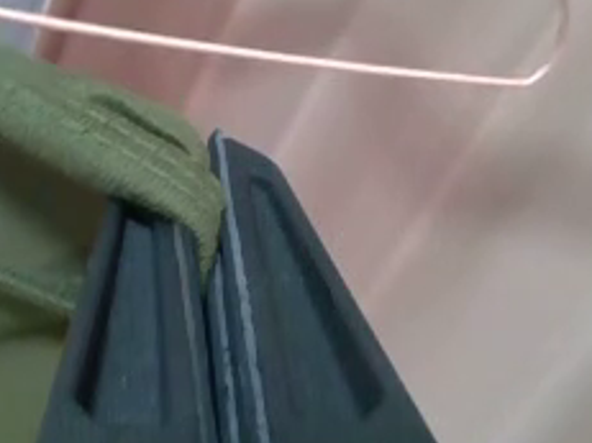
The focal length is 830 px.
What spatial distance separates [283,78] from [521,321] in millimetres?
203

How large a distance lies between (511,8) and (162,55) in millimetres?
205

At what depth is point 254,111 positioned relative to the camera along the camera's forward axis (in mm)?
528

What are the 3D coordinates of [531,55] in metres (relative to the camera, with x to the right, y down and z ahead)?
(0.125, -0.091, 0.483)

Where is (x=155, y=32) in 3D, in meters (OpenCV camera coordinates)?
(-0.089, -0.120, 0.524)

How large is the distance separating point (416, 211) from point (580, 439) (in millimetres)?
174

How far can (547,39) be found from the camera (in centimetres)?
48.0

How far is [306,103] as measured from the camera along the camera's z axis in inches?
20.39

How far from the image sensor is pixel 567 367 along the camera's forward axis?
1.764 ft

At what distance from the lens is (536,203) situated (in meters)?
0.512

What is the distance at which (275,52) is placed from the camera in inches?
20.15

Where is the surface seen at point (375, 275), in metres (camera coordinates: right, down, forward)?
(0.048, 0.034, 0.544)

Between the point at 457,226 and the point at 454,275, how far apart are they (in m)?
0.031

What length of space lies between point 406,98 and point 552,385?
0.195 m

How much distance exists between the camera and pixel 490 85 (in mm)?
492

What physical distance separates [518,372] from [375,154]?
159 mm

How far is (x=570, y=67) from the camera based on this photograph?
1.588 feet

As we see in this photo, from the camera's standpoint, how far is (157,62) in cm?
53.2
